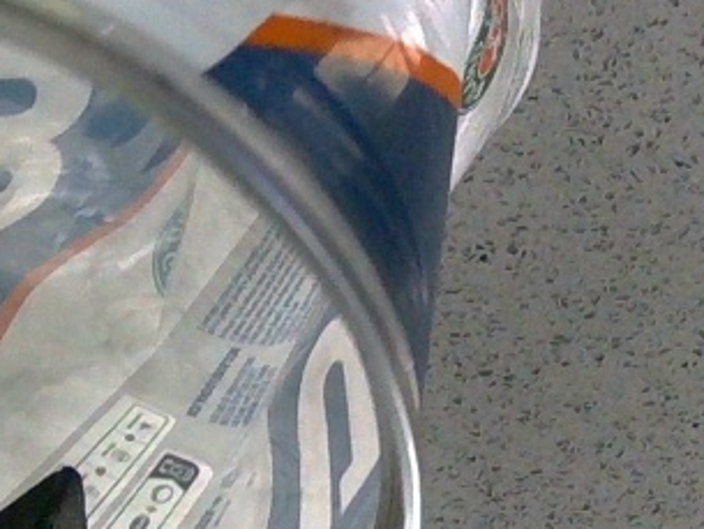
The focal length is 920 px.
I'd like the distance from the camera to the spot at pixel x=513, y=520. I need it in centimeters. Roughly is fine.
31 cm.
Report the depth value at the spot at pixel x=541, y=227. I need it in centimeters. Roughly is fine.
27 cm.
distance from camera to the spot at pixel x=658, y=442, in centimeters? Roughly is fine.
29 cm.
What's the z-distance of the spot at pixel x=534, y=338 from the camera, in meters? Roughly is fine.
0.28 m.
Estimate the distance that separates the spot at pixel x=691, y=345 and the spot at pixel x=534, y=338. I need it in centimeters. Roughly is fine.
5 cm.
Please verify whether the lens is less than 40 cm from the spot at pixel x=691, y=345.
Yes.
